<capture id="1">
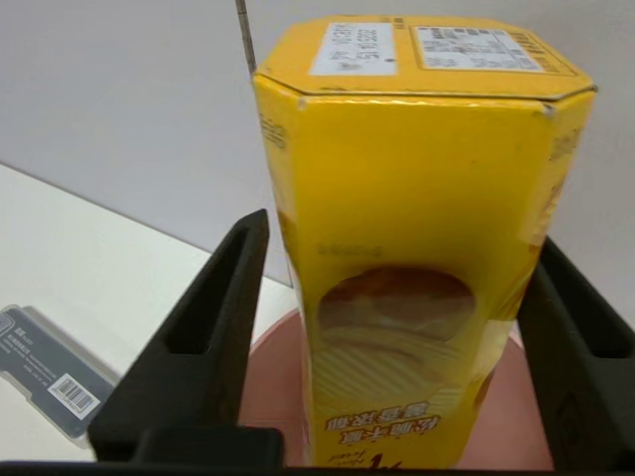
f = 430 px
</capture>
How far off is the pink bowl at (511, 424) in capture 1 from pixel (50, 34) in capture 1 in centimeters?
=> Roughly 34.1 cm.
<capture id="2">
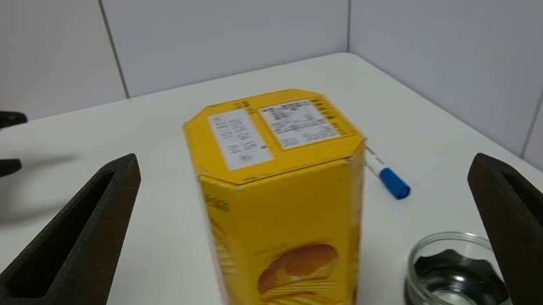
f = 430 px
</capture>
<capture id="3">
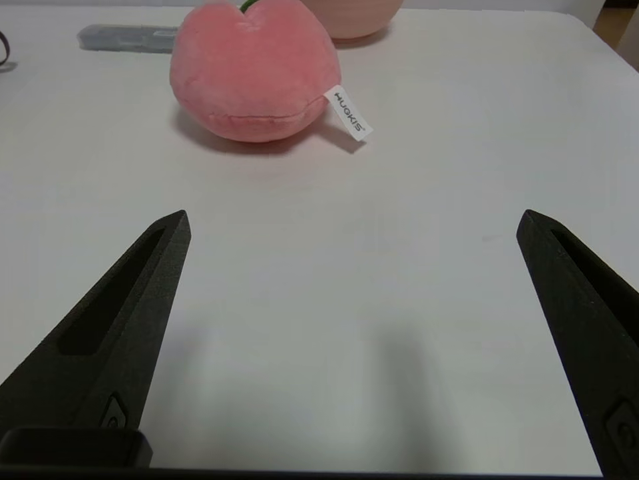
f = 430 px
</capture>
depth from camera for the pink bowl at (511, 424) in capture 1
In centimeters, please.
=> It's about 20.8 cm away.
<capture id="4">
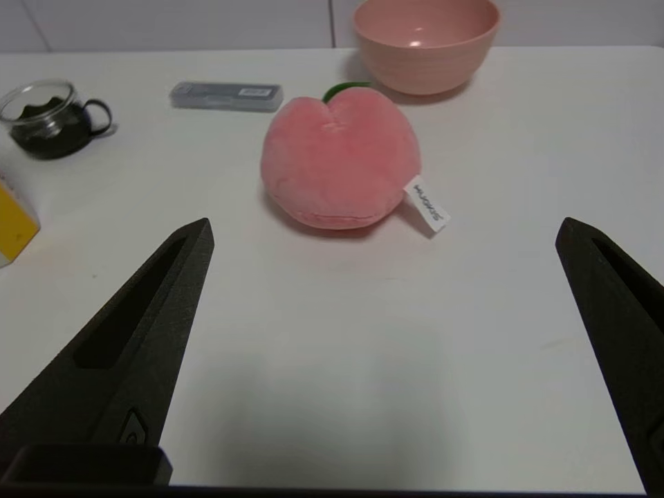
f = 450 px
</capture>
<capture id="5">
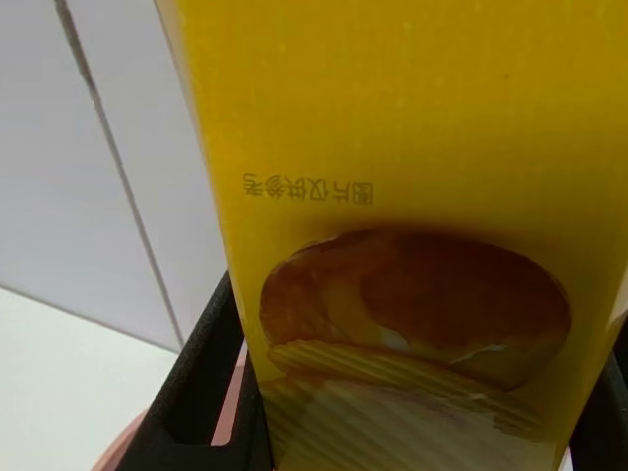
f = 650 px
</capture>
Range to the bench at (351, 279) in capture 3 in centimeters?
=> That's 24.0 cm.
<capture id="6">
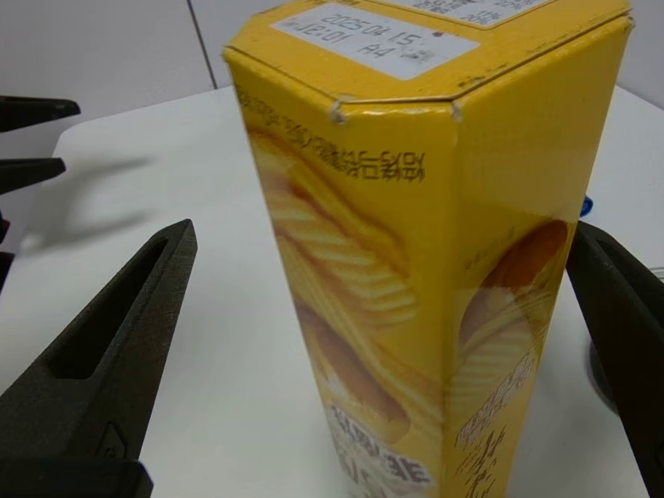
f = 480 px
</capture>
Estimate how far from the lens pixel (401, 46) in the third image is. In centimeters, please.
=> Its depth is about 46.9 cm.
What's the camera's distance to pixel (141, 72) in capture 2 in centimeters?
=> About 68.1 cm from the camera.
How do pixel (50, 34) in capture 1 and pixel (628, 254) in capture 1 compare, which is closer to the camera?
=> Pixel (628, 254) in capture 1 is the nearer one.
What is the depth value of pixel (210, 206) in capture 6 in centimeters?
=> The depth is 43.0 cm.
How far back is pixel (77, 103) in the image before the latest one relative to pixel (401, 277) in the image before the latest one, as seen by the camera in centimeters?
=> My estimate is 16.8 cm.
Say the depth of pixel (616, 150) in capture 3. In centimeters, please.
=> I'd estimate 33.1 cm.
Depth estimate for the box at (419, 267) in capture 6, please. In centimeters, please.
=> Approximately 7.6 cm.
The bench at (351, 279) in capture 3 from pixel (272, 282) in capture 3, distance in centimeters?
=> That's roughly 4.3 cm.
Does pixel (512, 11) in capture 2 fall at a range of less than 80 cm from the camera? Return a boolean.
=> True
